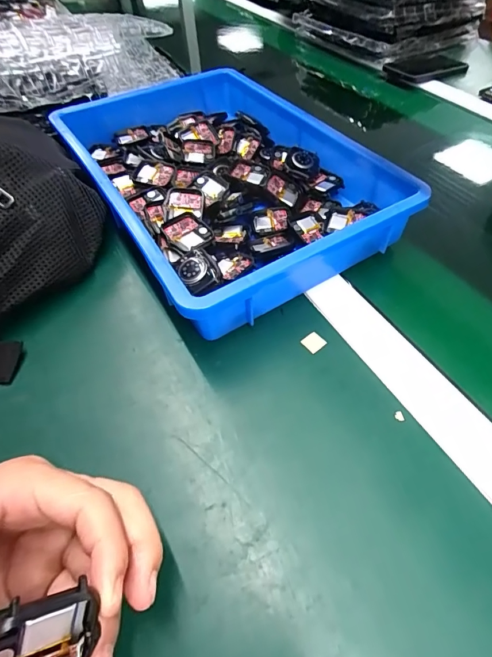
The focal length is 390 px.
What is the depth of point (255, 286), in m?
0.398
